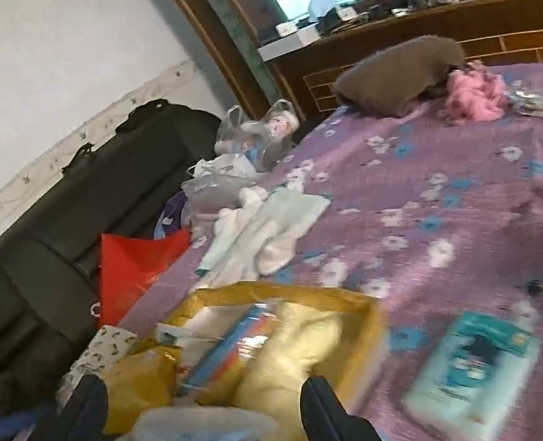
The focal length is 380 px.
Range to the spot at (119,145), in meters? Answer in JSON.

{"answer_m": 1.257}

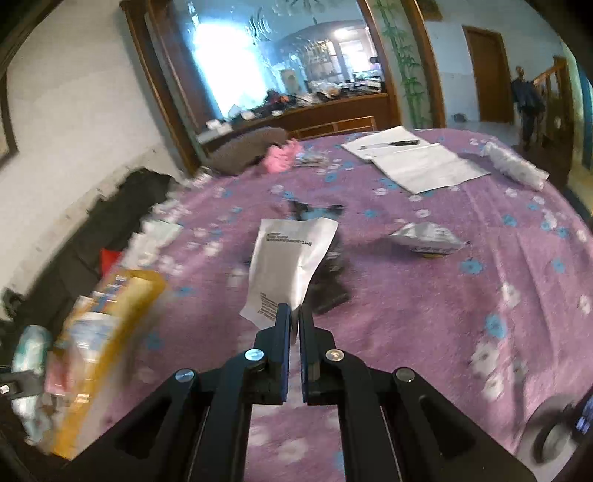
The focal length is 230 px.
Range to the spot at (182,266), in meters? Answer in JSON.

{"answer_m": 0.300}

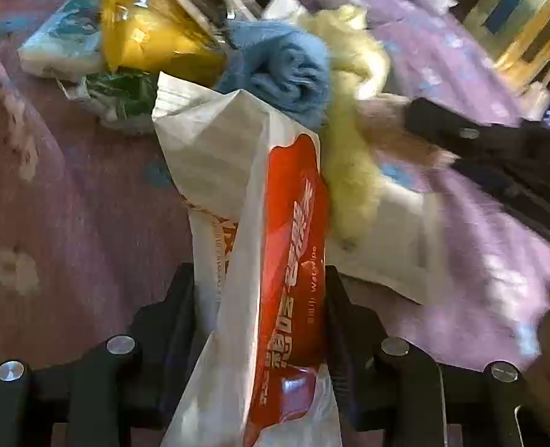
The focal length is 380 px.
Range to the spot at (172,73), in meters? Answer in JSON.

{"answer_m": 0.155}

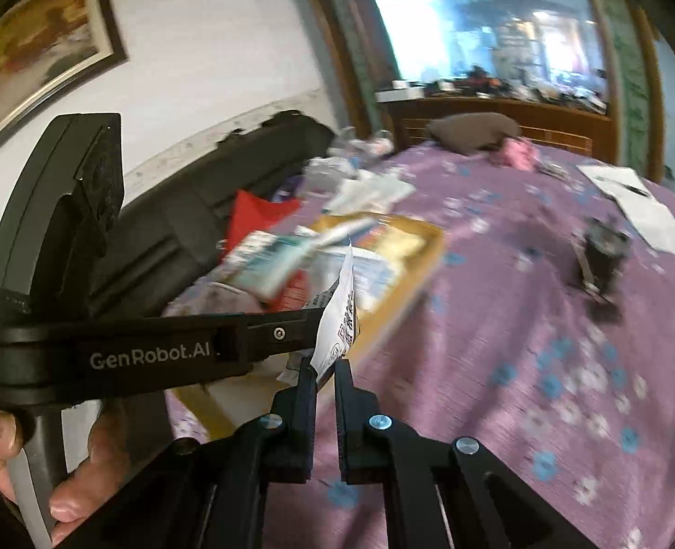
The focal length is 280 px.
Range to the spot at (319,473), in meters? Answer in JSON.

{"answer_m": 0.148}

